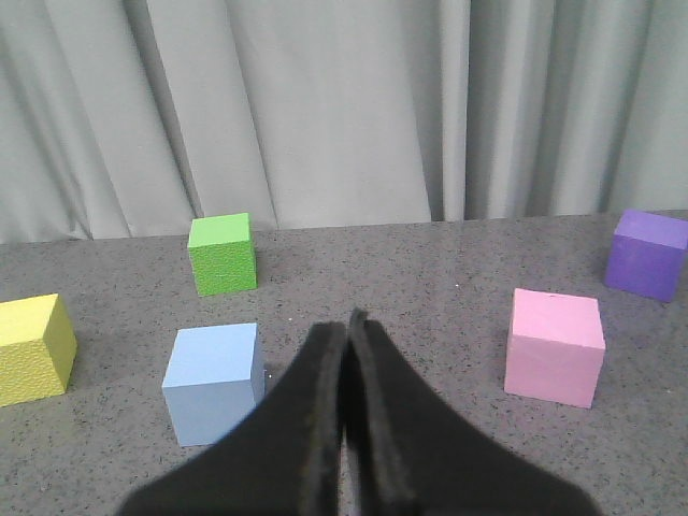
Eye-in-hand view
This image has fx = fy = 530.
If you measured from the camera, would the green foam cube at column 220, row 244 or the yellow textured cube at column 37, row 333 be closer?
The yellow textured cube
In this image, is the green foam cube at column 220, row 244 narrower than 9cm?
Yes
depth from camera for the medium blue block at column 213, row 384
About 36.1cm
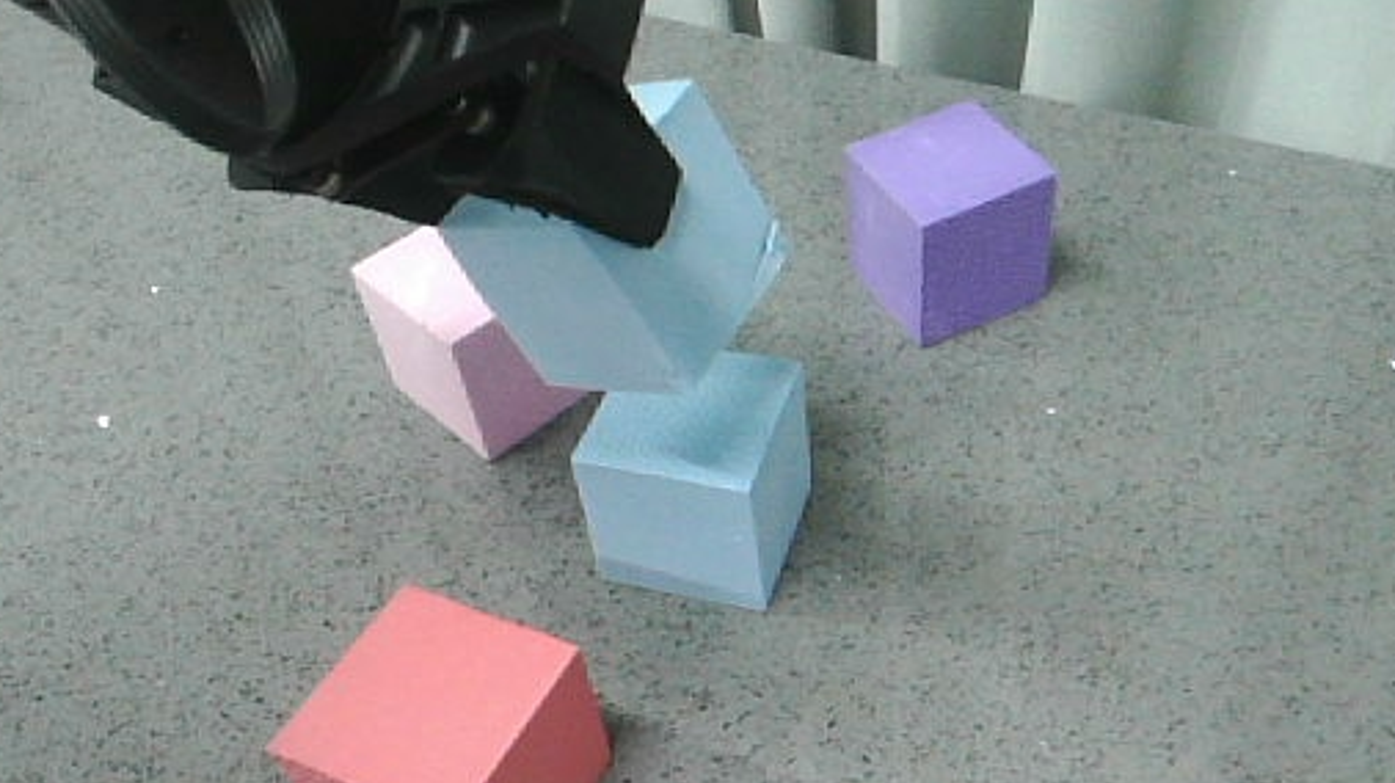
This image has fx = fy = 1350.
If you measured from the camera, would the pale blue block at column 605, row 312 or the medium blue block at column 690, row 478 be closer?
The pale blue block
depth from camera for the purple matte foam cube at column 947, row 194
About 50.2cm
